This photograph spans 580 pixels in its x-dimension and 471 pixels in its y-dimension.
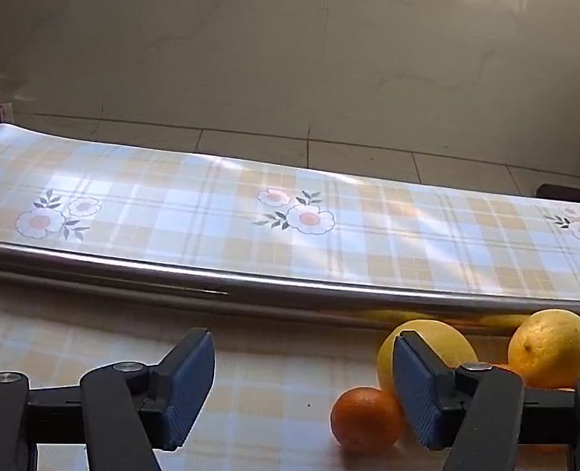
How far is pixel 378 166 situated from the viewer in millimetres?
1517

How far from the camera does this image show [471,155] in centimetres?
154.7

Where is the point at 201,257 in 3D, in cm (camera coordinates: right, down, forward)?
(-6.3, 1.6, 39.7)

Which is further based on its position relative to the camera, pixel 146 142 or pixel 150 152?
pixel 146 142

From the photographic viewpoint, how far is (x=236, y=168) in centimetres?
50.1

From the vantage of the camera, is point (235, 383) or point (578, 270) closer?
point (235, 383)

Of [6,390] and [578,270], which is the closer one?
[6,390]

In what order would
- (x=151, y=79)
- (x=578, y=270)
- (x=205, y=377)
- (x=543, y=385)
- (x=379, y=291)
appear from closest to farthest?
(x=205, y=377) → (x=543, y=385) → (x=379, y=291) → (x=578, y=270) → (x=151, y=79)

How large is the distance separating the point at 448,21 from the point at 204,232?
1.155m

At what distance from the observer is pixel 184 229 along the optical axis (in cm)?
42.1

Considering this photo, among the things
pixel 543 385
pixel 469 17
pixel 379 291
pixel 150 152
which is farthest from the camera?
pixel 469 17

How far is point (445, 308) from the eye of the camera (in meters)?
0.346

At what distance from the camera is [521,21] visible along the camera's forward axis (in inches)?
51.38

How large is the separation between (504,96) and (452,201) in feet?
3.596

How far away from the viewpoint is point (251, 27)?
4.443ft

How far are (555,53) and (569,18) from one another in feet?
0.351

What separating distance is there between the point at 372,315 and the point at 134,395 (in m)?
0.258

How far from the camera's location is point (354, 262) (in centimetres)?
41.3

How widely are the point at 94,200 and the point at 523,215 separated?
1.260 ft

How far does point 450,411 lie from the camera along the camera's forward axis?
3.90 inches

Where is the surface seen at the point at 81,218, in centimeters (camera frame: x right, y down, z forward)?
(-16.3, -1.3, 41.5)

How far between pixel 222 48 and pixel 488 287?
3.825 ft

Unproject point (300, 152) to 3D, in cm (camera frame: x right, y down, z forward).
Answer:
(2.9, -22.8, 152.2)
